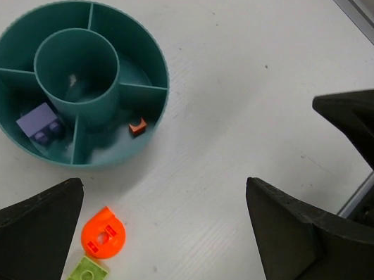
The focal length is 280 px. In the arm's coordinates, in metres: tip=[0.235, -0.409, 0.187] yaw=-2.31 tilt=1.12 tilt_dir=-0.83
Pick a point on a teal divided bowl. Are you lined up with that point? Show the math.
Teal divided bowl: pixel (154, 53)
Spot straight below the gripper: (141, 200)
Offset right in the picture ≈ 0.005 m
Offset up in the picture ≈ 0.131 m
Picture right, in the arm's axes = (cos(yaw), sin(yaw)) = (cos(-2.31), sin(-2.31)) = (-0.674, -0.739)
Picture up, in the arm's axes = (-sin(yaw), cos(yaw)) = (0.739, -0.674)
Move = offset right · picture right + offset up · picture up = 0.005 · (-0.674, -0.739) + 0.131 · (0.739, -0.674) = (0.093, -0.092) m
New position = tip + move = (0.235, -0.409) + (0.093, -0.092) = (0.328, -0.501) m
Distance to move = √(0.093² + (-0.092)²) = 0.131 m
Lined up (within 0.02 m)? 0.131 ≥ 0.02, so no
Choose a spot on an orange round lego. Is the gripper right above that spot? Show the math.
Orange round lego: pixel (103, 233)
Spot straight below the gripper: (141, 200)
Offset right in the picture ≈ -0.039 m
Offset up in the picture ≈ -0.036 m
Picture right, in the arm's axes = (cos(yaw), sin(yaw)) = (cos(-2.31), sin(-2.31)) = (-0.674, -0.739)
Picture up, in the arm's axes = (-sin(yaw), cos(yaw)) = (0.739, -0.674)
Move = offset right · picture right + offset up · picture up = -0.039 · (-0.674, -0.739) + (-0.036) · (0.739, -0.674) = (0.000, 0.053) m
New position = tip + move = (0.235, -0.409) + (0.000, 0.053) = (0.235, -0.356) m
Distance to move = √(0.000² + 0.053²) = 0.053 m
Lined up (within 0.02 m)? 0.053 ≥ 0.02, so no
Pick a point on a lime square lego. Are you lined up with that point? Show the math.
Lime square lego: pixel (87, 277)
Spot straight below the gripper: (141, 200)
Offset right in the picture ≈ -0.054 m
Offset up in the picture ≈ -0.077 m
Picture right, in the arm's axes = (cos(yaw), sin(yaw)) = (cos(-2.31), sin(-2.31)) = (-0.674, -0.739)
Picture up, in the arm's axes = (-sin(yaw), cos(yaw)) = (0.739, -0.674)
Move = offset right · picture right + offset up · picture up = -0.054 · (-0.674, -0.739) + (-0.077) · (0.739, -0.674) = (-0.021, 0.092) m
New position = tip + move = (0.235, -0.409) + (-0.021, 0.092) = (0.214, -0.317) m
Distance to move = √((-0.021)² + 0.092²) = 0.094 m
Lined up (within 0.02 m)? 0.094 ≥ 0.02, so no
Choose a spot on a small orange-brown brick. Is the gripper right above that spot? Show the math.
Small orange-brown brick: pixel (137, 127)
Spot straight below the gripper: (141, 200)
Offset right in the picture ≈ -0.007 m
Offset up in the picture ≈ 0.072 m
Picture right, in the arm's axes = (cos(yaw), sin(yaw)) = (cos(-2.31), sin(-2.31)) = (-0.674, -0.739)
Picture up, in the arm's axes = (-sin(yaw), cos(yaw)) = (0.739, -0.674)
Move = offset right · picture right + offset up · picture up = -0.007 · (-0.674, -0.739) + 0.072 · (0.739, -0.674) = (0.058, -0.043) m
New position = tip + move = (0.235, -0.409) + (0.058, -0.043) = (0.293, -0.452) m
Distance to move = √(0.058² + (-0.043)²) = 0.072 m
Lined up (within 0.02 m)? 0.072 ≥ 0.02, so no
